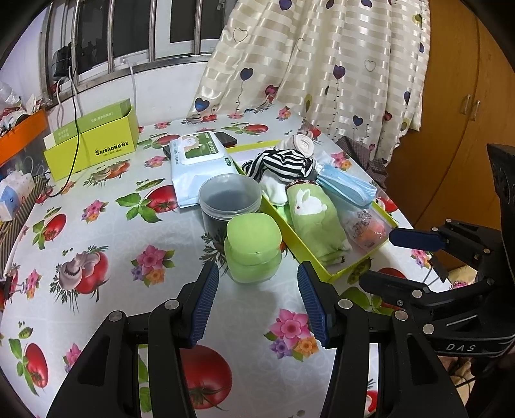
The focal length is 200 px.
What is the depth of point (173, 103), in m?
0.517
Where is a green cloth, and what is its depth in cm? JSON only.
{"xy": [313, 212], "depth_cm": 23.5}
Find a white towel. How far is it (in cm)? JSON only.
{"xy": [301, 142], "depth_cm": 31.3}
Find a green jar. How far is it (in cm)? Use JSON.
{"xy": [253, 241], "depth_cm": 16.9}
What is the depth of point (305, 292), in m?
0.102
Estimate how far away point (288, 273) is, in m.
0.215
